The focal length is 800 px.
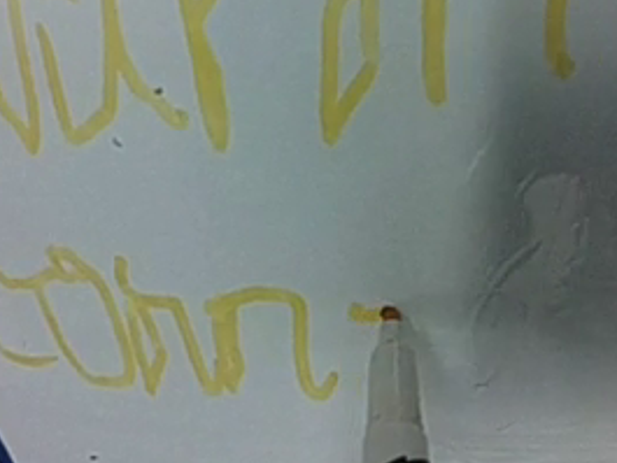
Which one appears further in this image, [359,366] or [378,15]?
[359,366]

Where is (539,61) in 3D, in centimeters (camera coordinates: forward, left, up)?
(11.6, -3.5, 2.6)

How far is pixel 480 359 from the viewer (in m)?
0.149

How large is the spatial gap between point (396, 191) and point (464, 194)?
0.038 ft

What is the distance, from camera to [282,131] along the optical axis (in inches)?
5.34

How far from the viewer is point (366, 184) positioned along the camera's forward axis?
0.136 meters

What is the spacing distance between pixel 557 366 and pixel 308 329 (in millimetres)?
49

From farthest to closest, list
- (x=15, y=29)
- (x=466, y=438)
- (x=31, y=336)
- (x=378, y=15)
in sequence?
(x=31, y=336), (x=466, y=438), (x=15, y=29), (x=378, y=15)

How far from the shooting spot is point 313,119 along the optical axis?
0.436 ft

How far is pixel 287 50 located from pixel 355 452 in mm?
91

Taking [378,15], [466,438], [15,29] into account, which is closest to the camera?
[378,15]

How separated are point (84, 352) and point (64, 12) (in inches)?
3.20

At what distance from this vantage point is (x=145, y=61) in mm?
136

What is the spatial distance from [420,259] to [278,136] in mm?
33

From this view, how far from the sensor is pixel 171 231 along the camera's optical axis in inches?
6.08

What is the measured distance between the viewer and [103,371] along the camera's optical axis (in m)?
0.182

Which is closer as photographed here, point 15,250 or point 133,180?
point 133,180

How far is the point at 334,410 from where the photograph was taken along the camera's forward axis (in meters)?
0.167

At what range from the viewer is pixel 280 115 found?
134 mm

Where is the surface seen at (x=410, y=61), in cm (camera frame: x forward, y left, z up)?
(12.2, -1.6, 2.6)

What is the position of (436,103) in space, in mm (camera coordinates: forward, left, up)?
(125, -20, 20)

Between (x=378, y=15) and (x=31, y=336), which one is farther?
(x=31, y=336)
